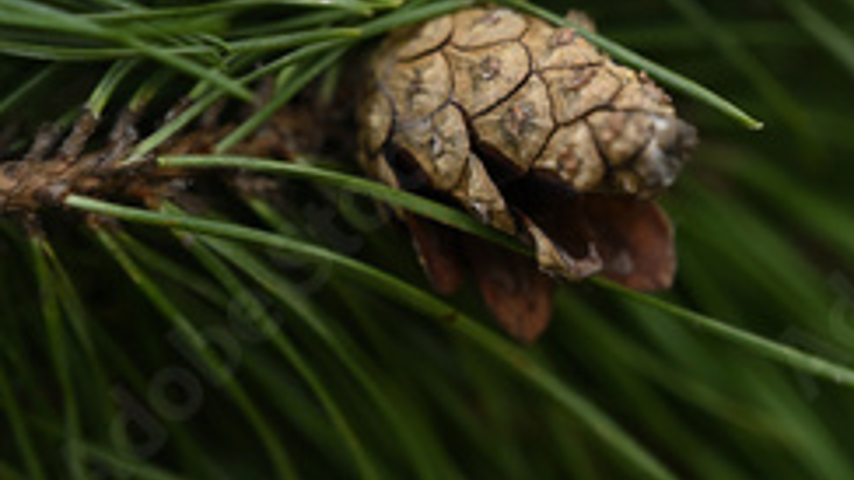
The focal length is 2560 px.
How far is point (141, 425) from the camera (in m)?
0.363
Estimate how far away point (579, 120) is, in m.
0.310
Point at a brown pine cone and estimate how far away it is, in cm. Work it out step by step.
Pixel: (523, 155)
Edge pixels: (379, 47), (673, 271)
Size in pixels = √((673 − 379)² + (271 − 47)²) = 370 px
Real size ≈ 4.6 cm
Distance from the camera = focal length × real size ÷ size in pixels = 2560 × 4.6 ÷ 370 = 31.8 cm
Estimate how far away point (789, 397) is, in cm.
42.0
